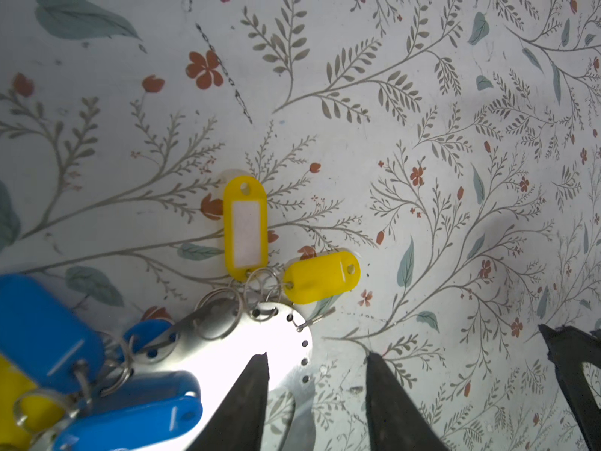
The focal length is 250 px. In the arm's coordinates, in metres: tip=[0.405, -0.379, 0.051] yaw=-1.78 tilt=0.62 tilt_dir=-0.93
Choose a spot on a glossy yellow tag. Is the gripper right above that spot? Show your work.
Glossy yellow tag: pixel (318, 277)
Where the gripper would land: (277, 323)
Gap right in the image ≈ 0.022 m
Gap up in the image ≈ 0.021 m
Image right, in the arm's axes = (cos(yaw), sin(yaw)) = (cos(-1.78), sin(-1.78)) = (-0.208, -0.978)
Image up, in the arm's axes = (-sin(yaw), cos(yaw)) = (0.978, -0.208)
Move = gap right × image right + gap up × image up = 0.022 × (-0.208, -0.978) + 0.021 × (0.978, -0.208) = (0.016, -0.026) m
Goal = tip + move = (0.405, -0.379) + (0.016, -0.026) = (0.421, -0.405) m
Length of the move = √(0.016² + (-0.026)²) = 0.031 m
Lined up (within 0.02 m)? 0.031 ≥ 0.02, so no
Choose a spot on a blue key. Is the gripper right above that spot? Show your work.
Blue key: pixel (35, 332)
Where the gripper would land: (277, 323)
Gap right in the image ≈ -0.091 m
Gap up in the image ≈ 0.014 m (measured in the arm's xy plane; from this camera angle, the point appears below the landing spot)
Image right, in the arm's axes = (cos(yaw), sin(yaw)) = (cos(-1.78), sin(-1.78)) = (-0.208, -0.978)
Image up, in the arm's axes = (-sin(yaw), cos(yaw)) = (0.978, -0.208)
Move = gap right × image right + gap up × image up = -0.091 × (-0.208, -0.978) + 0.014 × (0.978, -0.208) = (0.033, 0.086) m
Goal = tip + move = (0.405, -0.379) + (0.033, 0.086) = (0.438, -0.293) m
Length of the move = √(0.033² + 0.086²) = 0.092 m
Lined up (within 0.02 m)? 0.092 ≥ 0.02, so no
